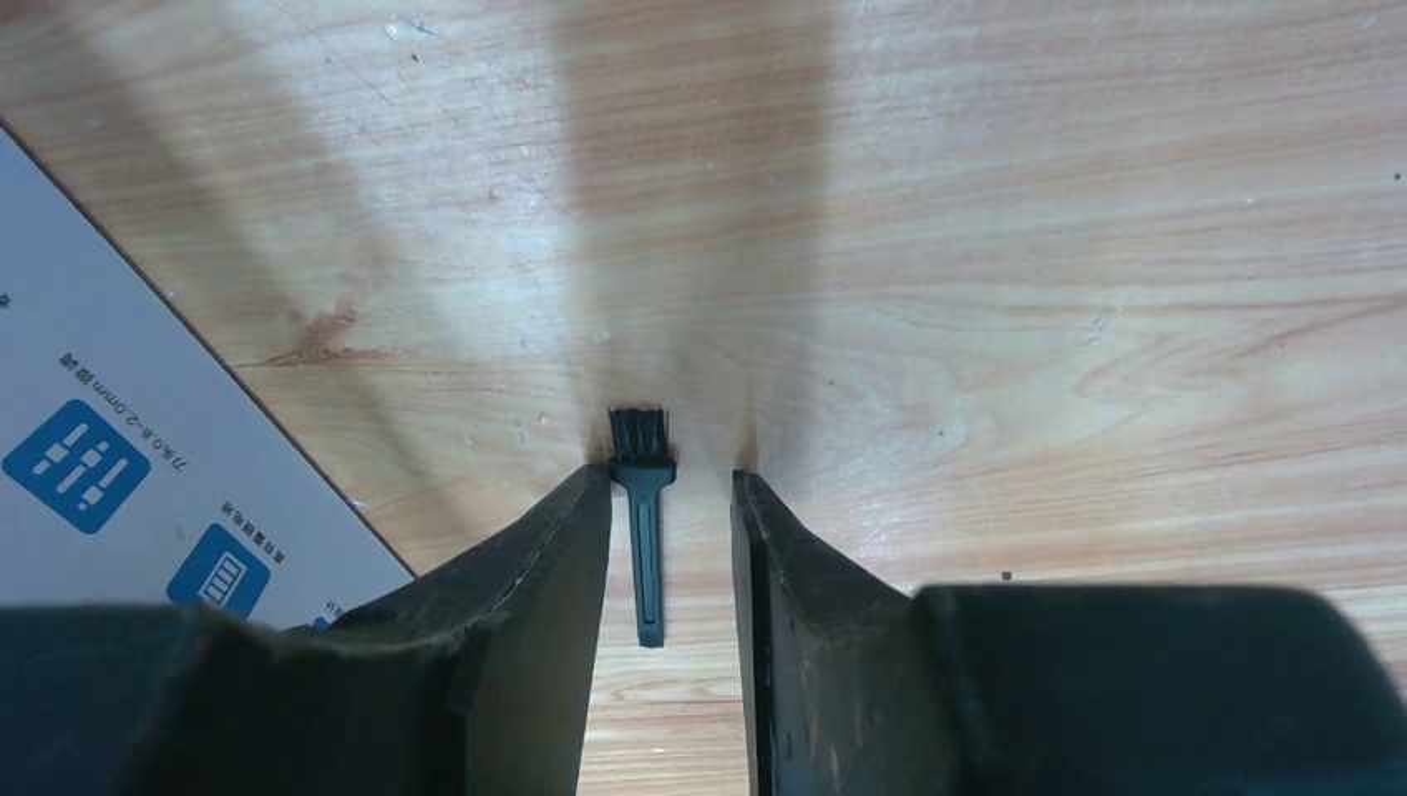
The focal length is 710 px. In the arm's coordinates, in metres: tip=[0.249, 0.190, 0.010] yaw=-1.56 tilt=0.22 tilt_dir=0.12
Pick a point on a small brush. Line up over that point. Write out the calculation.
Small brush: pixel (642, 465)
Going straight down, the gripper lands at: (667, 479)
Error right in the image ≈ -0.004 m
Error up in the image ≈ 0.006 m
Image right, in the arm's axes = (cos(yaw), sin(yaw)) = (cos(-1.56), sin(-1.56)) = (0.011, -1.000)
Image up, in the arm's axes = (-sin(yaw), cos(yaw)) = (1.000, 0.011)
Move = error right × image right + error up × image up = -0.004 × (0.011, -1.000) + 0.006 × (1.000, 0.011) = (0.006, 0.004) m
Goal = tip + move = (0.249, 0.190) + (0.006, 0.004) = (0.255, 0.194) m
Length of the move = √(0.006² + 0.004²) = 0.007 m
Lined up already (within 0.02 m)? 0.007 < 0.02, so yes
